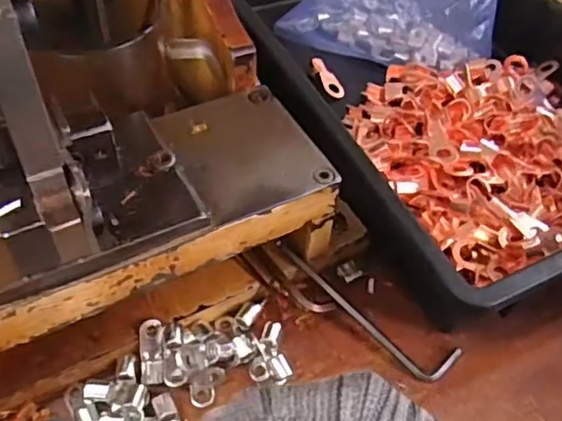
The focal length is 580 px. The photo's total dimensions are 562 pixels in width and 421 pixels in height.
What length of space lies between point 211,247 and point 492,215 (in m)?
0.18

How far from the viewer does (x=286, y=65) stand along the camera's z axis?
1.272ft

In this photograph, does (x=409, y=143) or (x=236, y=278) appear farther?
(x=409, y=143)

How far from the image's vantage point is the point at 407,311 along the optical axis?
348mm

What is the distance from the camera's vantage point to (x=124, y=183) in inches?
10.80

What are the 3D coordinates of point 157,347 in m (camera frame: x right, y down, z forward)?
(-0.066, 0.073, 0.311)

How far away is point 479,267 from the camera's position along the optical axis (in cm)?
33.9

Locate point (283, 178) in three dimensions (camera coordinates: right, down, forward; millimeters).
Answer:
(1, -16, 297)

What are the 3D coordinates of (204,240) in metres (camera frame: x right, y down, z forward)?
(-0.036, 0.014, 0.277)

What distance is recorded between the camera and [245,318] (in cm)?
33.0

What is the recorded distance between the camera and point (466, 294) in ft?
0.95

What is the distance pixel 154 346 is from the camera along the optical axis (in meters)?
0.31

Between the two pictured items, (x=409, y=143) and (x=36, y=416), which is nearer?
(x=36, y=416)

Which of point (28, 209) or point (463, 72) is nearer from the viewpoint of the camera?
point (28, 209)

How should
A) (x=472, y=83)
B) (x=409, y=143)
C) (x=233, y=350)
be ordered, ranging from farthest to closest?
(x=472, y=83) → (x=409, y=143) → (x=233, y=350)

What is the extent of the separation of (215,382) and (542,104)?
0.32 meters

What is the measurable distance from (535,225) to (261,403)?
0.22 metres

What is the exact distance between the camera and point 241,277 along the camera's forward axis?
1.114ft

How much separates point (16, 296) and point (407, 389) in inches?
8.04

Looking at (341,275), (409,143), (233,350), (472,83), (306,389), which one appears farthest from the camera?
(472,83)

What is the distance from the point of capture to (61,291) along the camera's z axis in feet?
0.83

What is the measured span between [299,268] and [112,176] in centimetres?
12.6

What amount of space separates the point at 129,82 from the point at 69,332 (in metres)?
0.14
